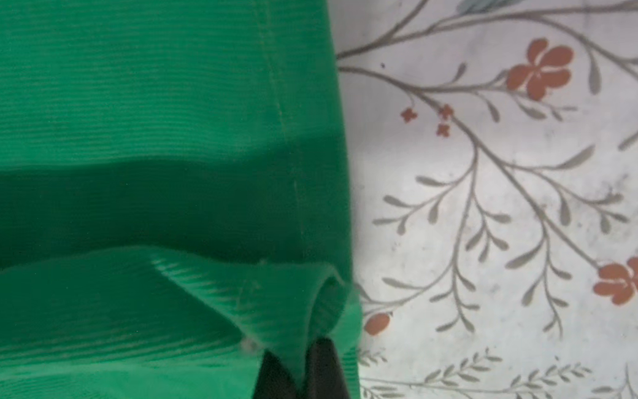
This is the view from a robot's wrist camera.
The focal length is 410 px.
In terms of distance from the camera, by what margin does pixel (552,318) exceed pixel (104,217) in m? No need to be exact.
0.03 meters.

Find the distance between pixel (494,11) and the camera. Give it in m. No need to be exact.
0.10 meters.

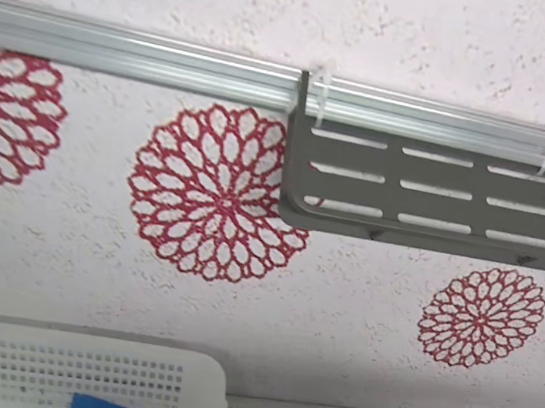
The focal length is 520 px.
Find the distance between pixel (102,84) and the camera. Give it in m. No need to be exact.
0.51 meters.

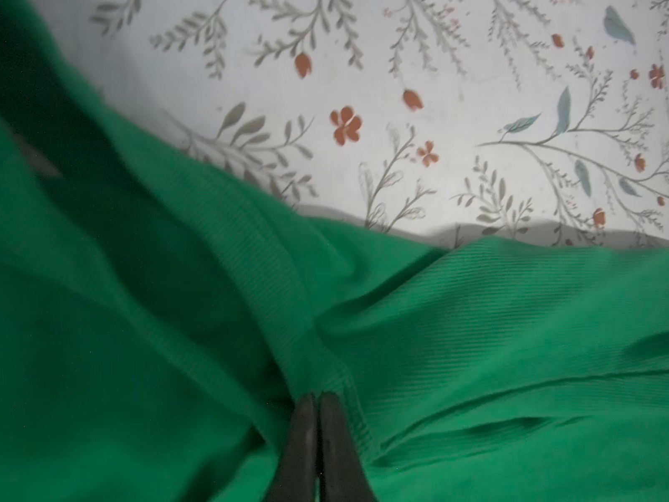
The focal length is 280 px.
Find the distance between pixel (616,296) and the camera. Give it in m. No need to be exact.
0.16 meters.

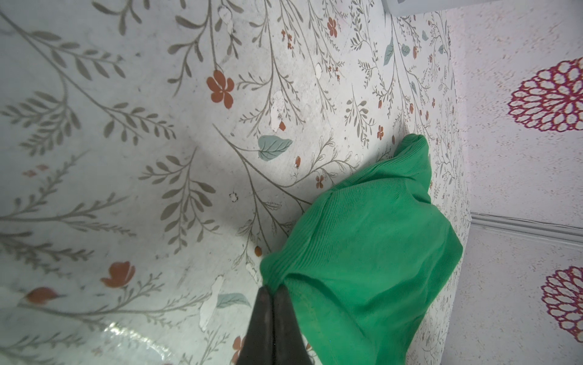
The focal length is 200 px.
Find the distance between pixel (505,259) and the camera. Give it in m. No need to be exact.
0.67 meters.

